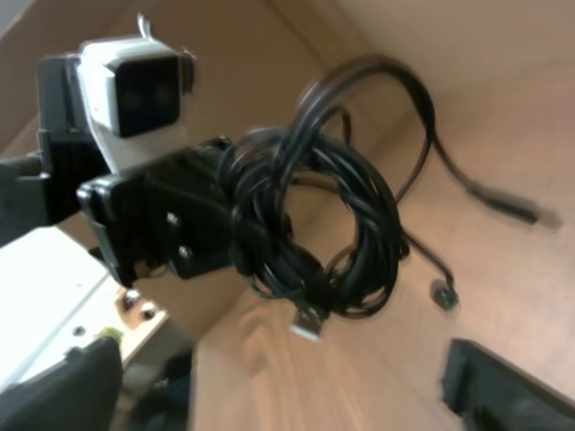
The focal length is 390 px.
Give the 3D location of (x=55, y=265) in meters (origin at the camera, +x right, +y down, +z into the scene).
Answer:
(-1.310, 0.282, 2.188)

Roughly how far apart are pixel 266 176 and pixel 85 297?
242.2 centimetres

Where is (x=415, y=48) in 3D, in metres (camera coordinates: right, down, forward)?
(0.253, -0.332, 0.765)

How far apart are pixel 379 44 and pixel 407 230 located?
492 millimetres

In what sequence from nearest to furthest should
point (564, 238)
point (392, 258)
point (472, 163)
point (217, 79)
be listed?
point (392, 258), point (564, 238), point (472, 163), point (217, 79)

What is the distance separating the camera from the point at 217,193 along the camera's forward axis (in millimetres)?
195

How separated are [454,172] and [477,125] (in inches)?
4.40

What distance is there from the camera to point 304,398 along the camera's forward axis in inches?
18.69

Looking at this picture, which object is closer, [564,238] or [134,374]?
[564,238]

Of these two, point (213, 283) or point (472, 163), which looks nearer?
point (472, 163)

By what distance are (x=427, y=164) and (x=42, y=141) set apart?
55.9 cm

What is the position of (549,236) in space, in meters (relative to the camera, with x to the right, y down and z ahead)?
(0.248, 0.020, 0.364)

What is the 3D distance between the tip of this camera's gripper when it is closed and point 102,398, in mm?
42

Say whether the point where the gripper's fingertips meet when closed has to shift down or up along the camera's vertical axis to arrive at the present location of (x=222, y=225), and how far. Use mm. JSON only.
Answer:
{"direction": "up", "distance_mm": 29}

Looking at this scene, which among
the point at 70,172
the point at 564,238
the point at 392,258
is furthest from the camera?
the point at 564,238

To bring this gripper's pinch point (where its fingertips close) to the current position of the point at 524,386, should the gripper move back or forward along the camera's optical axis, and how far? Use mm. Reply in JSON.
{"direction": "back", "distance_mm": 27}

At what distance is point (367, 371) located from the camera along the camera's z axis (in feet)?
1.39

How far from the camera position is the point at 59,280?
2208mm

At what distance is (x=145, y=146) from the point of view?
0.711ft

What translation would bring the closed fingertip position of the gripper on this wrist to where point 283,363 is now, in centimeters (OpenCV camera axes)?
(-0.6, 18.2, 47.2)

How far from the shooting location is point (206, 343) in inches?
34.30

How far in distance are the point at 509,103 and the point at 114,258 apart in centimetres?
60.3

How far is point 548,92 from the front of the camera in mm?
528

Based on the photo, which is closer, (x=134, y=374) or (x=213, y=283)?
(x=213, y=283)

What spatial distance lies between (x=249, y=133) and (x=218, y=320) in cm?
43.8

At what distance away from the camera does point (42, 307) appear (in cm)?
221.8

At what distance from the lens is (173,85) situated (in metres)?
0.21
